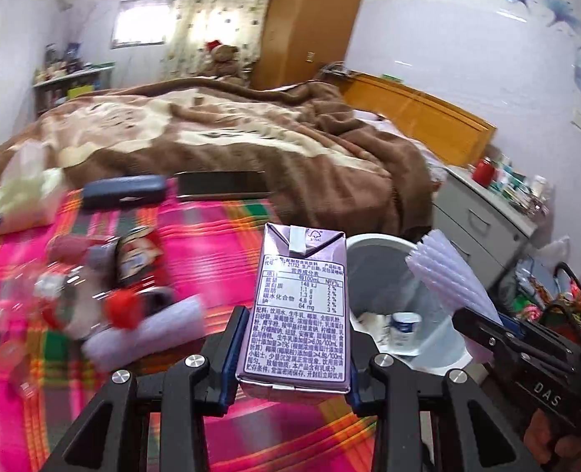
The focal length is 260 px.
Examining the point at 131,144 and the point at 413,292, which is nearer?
the point at 413,292

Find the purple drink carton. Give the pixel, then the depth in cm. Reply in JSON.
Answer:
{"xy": [300, 307], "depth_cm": 9.0}

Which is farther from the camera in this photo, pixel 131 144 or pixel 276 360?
pixel 131 144

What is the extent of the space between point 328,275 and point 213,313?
16.3 cm

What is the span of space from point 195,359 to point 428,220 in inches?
37.64

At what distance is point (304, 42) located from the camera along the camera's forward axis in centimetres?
154.1

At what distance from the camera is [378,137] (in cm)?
91.9

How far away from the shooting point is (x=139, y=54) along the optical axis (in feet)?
5.319

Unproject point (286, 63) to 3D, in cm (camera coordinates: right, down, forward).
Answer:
(-2.7, -130.3, 162.4)

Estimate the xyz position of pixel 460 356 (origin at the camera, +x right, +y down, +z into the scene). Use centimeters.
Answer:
(20.7, 14.3, 23.5)

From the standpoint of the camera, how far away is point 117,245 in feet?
0.669

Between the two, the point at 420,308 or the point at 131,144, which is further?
the point at 131,144

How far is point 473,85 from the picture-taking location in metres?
0.907

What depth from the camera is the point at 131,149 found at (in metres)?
0.499

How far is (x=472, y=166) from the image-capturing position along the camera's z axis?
82.6cm

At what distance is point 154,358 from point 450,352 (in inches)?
14.23

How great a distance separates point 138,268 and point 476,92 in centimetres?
151.1

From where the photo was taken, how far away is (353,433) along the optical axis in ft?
0.519
